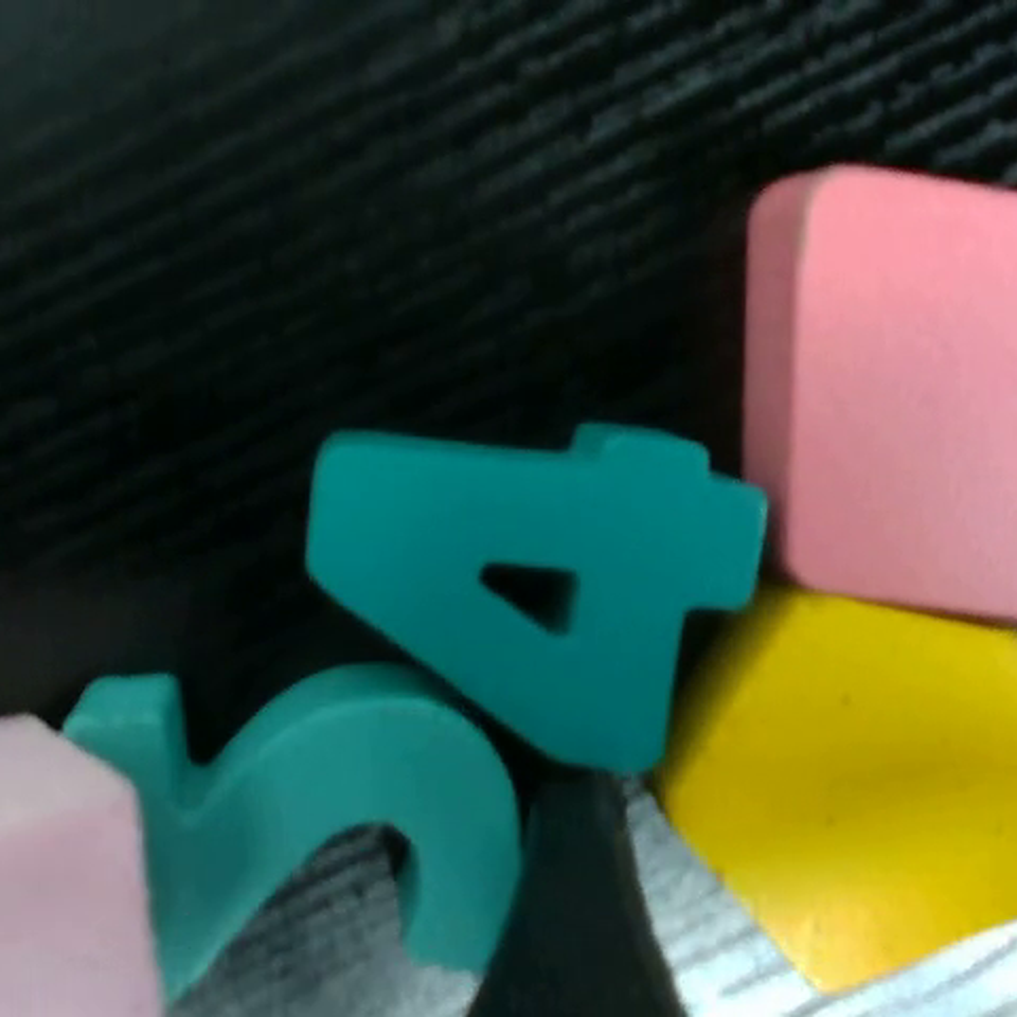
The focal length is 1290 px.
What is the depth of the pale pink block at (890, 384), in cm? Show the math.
True size: about 3.4 cm
Endpoints: (890, 172), (890, 602)
Size in the image = 602 - 172 = 430 px
Depth = focal length * true size / size in the image = 1290 * 3.4 / 430 = 10.2 cm
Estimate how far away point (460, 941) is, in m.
0.113
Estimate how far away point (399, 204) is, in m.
0.108
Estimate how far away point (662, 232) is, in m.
0.109
